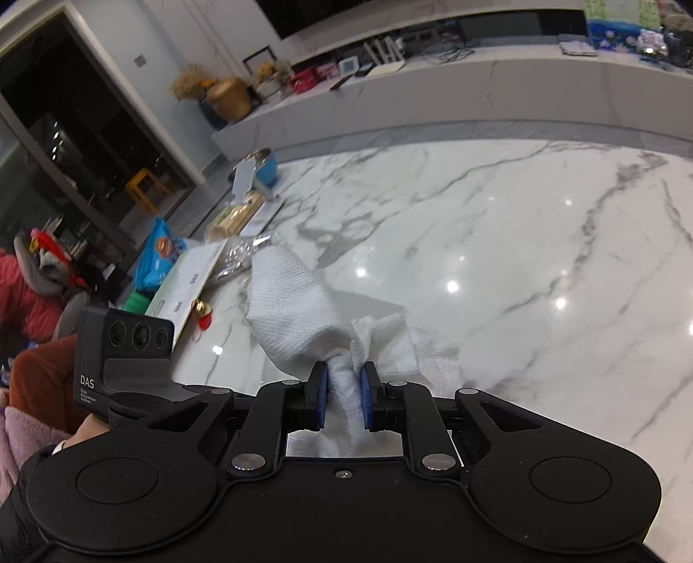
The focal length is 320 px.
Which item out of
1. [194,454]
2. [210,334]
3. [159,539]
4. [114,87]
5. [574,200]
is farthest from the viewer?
[114,87]

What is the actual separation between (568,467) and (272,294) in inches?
5.04

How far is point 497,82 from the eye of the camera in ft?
3.484

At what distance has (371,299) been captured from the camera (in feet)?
1.296

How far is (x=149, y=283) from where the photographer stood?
713 mm

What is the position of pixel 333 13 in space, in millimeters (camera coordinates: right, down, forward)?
(-57, -1447, 1229)

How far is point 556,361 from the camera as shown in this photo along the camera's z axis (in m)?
0.249

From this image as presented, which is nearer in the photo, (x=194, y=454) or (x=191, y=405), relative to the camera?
(x=194, y=454)

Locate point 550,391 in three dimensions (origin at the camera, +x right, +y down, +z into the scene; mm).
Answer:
(183, 89, 237)

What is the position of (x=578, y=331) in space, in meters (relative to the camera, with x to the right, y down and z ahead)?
(0.226, 0.039, 0.253)

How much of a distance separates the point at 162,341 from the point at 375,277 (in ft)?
0.878

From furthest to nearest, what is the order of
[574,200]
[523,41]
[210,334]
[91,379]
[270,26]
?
[270,26]
[523,41]
[210,334]
[574,200]
[91,379]

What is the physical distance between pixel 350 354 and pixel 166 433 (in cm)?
8.1

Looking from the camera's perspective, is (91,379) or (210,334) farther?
(210,334)

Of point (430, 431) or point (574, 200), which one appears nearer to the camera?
point (430, 431)

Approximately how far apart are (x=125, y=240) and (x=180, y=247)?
2100 mm

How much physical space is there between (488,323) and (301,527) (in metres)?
0.307

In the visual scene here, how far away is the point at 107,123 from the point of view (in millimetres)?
2134

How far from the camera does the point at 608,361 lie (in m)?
0.221

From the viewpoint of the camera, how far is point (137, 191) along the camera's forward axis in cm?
267.6

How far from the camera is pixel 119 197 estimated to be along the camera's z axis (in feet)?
8.868

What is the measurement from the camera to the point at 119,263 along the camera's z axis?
2.187 m

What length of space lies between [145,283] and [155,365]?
62.3 cm
